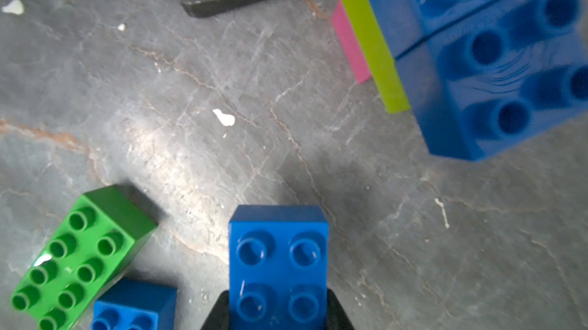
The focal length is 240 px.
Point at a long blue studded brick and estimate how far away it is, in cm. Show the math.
Position in the image: (277, 294)
Edge pixels: (229, 293), (326, 293)
Span in the image = 326 - 229 = 97 px
Actual span ≈ 3.1 cm
Depth = focal length · actual span / span in the image = 240 · 3.1 / 97 = 7.7 cm
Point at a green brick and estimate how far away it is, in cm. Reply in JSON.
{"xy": [104, 231], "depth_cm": 11.1}
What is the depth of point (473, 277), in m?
0.122
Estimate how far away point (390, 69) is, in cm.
8.1
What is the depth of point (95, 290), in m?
0.114
